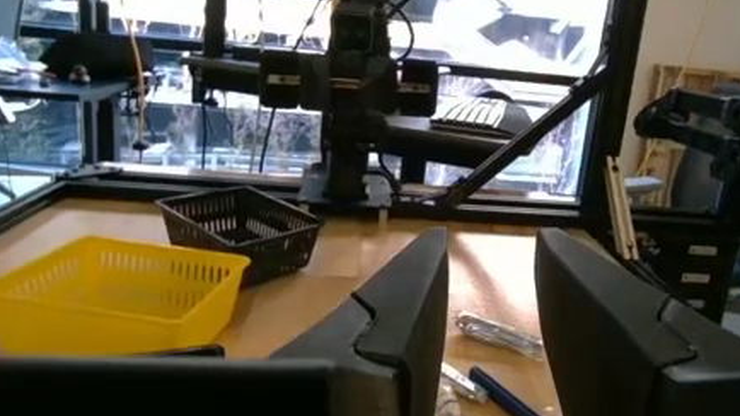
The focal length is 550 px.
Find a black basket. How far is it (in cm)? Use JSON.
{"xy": [234, 220], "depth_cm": 65.4}
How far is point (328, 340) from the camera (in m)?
0.062
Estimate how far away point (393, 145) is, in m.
1.043
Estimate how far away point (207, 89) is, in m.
1.186
